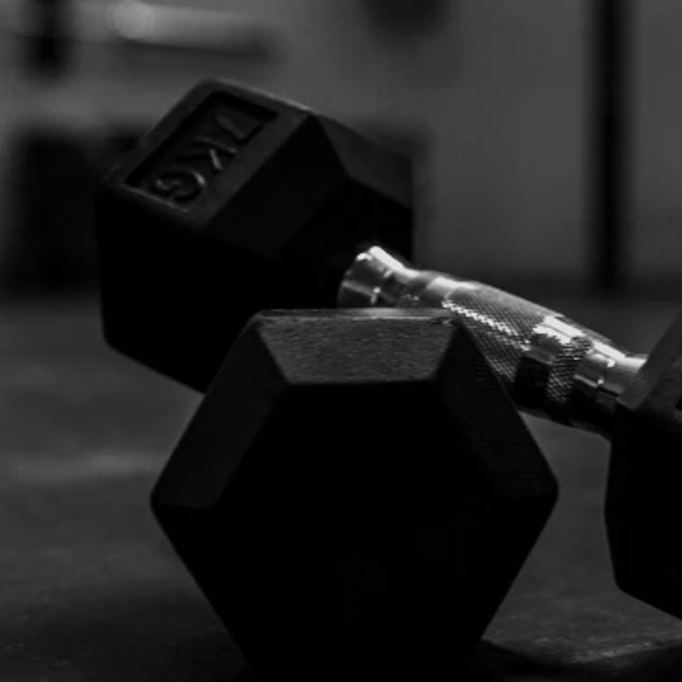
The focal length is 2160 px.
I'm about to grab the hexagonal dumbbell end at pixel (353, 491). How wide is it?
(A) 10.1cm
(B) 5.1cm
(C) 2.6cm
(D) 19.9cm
(A)
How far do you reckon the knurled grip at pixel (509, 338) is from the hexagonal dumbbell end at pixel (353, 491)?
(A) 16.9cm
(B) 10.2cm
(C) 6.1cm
(B)
